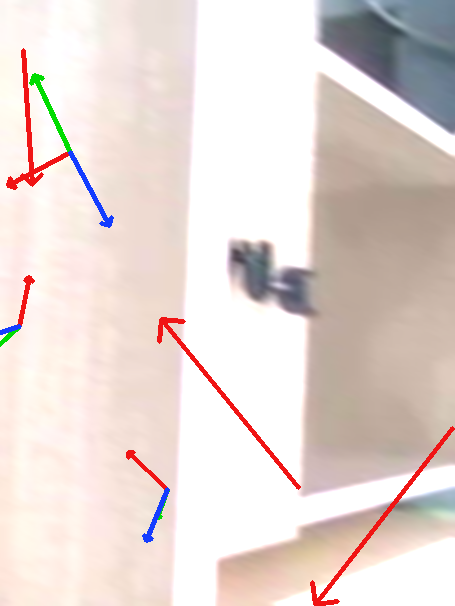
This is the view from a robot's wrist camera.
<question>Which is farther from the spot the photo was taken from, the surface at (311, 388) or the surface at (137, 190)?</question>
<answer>surface at (311, 388)</answer>
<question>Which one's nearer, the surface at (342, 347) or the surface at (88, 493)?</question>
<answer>surface at (88, 493)</answer>
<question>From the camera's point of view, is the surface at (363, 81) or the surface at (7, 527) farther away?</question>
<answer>surface at (363, 81)</answer>
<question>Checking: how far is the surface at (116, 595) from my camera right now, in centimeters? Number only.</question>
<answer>44.6</answer>
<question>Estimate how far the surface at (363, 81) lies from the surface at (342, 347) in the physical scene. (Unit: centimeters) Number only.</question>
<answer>40.4</answer>
